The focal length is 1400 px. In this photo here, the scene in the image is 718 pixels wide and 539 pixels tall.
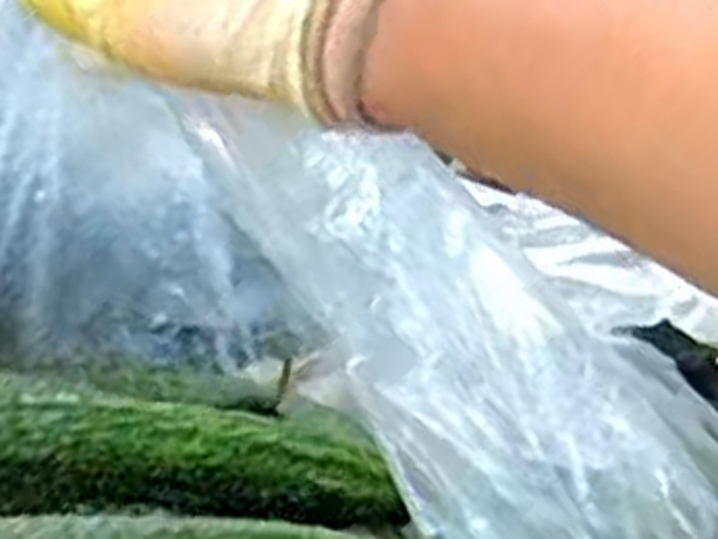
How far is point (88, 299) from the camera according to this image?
2.063ft

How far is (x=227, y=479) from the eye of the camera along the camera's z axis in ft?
1.765

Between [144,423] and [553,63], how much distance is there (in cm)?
25.3

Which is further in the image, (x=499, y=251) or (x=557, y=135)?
(x=499, y=251)

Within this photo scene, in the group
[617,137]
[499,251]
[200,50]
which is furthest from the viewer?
[499,251]

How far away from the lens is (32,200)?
0.573 m

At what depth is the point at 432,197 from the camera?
18.02 inches

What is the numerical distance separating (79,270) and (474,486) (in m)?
0.214

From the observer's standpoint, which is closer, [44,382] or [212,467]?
[212,467]

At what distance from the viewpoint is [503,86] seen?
14.14 inches

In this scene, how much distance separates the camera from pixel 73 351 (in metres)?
0.664

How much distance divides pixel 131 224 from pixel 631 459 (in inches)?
9.29

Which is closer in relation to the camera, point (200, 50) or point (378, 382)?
point (200, 50)

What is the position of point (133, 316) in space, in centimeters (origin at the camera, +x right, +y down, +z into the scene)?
(-10.4, 2.1, 64.7)

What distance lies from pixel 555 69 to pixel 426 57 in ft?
0.117

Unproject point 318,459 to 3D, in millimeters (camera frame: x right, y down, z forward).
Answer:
(-16, 73, 545)

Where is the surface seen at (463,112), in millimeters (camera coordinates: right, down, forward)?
(28, -42, 369)

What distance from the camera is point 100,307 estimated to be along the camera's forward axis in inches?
24.94

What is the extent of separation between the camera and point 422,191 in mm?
458

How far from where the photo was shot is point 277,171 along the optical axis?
0.480 m

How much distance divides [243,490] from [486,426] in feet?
0.377

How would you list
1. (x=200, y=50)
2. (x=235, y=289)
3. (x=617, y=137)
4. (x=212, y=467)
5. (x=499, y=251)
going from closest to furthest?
(x=617, y=137), (x=200, y=50), (x=499, y=251), (x=212, y=467), (x=235, y=289)

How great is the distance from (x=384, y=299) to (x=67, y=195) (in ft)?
0.526
